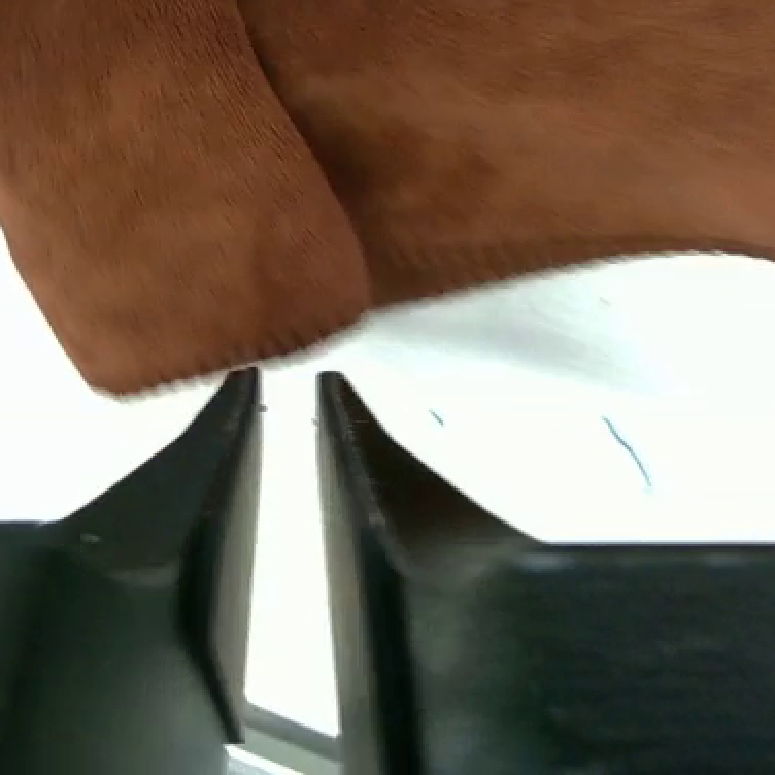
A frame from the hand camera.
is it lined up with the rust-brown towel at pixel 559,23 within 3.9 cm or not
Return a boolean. False
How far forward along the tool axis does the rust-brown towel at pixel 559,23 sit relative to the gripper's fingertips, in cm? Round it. 4 cm.
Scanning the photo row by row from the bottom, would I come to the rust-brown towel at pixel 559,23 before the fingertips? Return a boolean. False.
